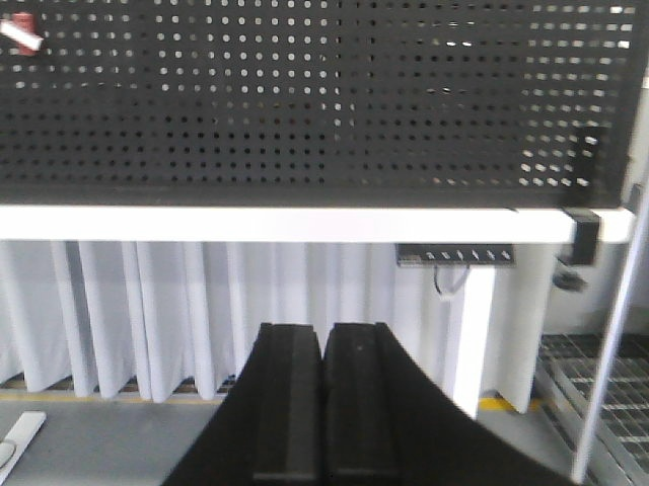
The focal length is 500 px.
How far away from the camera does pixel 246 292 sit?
1.35 m

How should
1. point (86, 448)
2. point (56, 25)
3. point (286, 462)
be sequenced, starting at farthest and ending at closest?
point (86, 448)
point (56, 25)
point (286, 462)

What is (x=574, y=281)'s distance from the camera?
592mm

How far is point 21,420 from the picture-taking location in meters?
1.36

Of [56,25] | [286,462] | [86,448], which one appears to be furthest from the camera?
[86,448]

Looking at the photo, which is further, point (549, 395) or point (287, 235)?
point (549, 395)

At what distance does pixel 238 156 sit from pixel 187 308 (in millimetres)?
935

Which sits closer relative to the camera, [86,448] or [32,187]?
[32,187]

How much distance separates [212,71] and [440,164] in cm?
26.5

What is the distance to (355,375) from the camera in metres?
0.09

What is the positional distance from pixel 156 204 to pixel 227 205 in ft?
0.26

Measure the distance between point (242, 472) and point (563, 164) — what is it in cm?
57.8

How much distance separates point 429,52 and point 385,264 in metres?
0.88

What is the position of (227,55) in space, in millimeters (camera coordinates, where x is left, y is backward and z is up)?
(99, -515, 176)

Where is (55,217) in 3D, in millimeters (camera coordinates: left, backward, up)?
(292, -548, 11)

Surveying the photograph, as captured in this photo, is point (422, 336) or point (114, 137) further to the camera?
point (422, 336)

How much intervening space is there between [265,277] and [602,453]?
91.1cm

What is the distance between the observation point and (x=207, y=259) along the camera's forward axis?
1.33 meters

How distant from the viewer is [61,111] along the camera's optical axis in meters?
0.53

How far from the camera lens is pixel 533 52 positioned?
524 mm

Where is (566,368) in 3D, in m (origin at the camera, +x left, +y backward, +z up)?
(-0.661, -1.386, -0.387)

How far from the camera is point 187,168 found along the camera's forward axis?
552 mm

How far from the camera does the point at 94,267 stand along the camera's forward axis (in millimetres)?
1309
